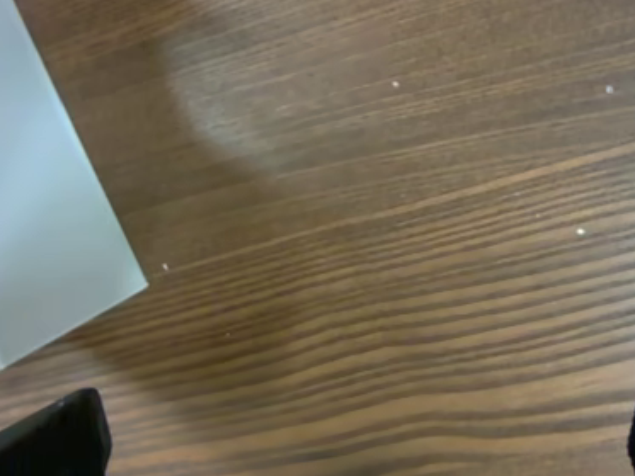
the spot at pixel column 283, row 335 or the spot at pixel column 518, row 252 nearer to camera Going with the spot at pixel column 518, row 252.
the spot at pixel column 549, row 172 or the spot at pixel column 164, row 430 nearer to camera Going with the spot at pixel column 549, row 172.
the spot at pixel column 545, row 58 or the spot at pixel column 70, row 228 nearer to camera Going with the spot at pixel column 545, row 58.
